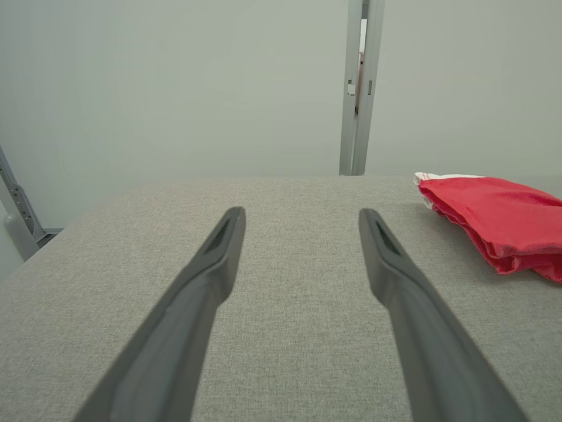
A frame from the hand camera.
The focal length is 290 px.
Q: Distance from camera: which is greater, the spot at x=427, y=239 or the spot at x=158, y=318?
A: the spot at x=427, y=239
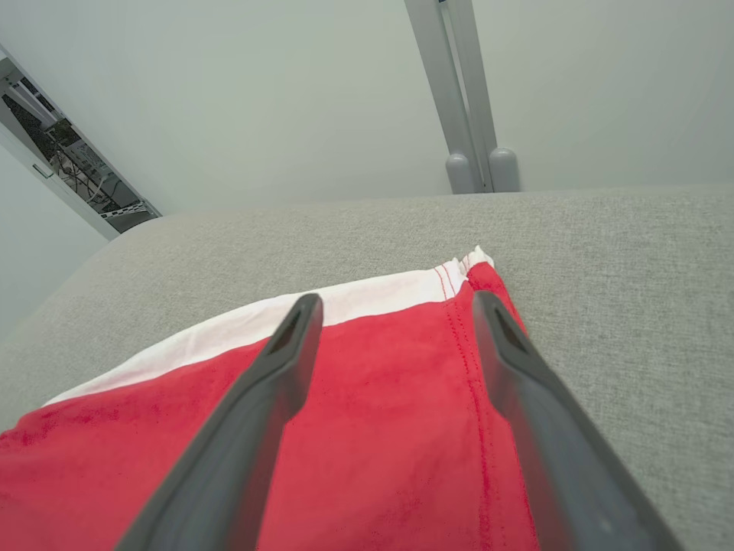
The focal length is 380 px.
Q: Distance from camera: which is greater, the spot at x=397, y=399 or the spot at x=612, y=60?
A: the spot at x=612, y=60
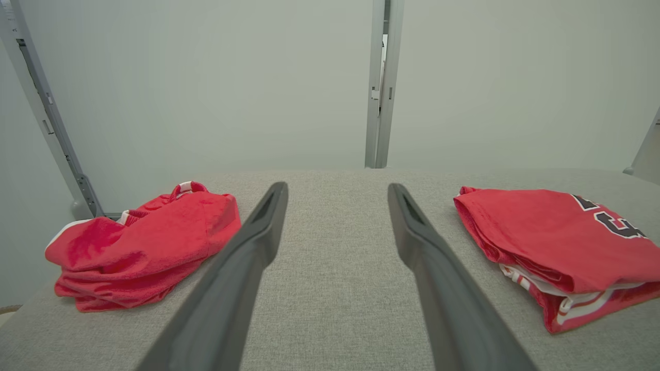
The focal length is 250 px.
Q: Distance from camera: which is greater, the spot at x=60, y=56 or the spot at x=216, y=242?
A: the spot at x=60, y=56
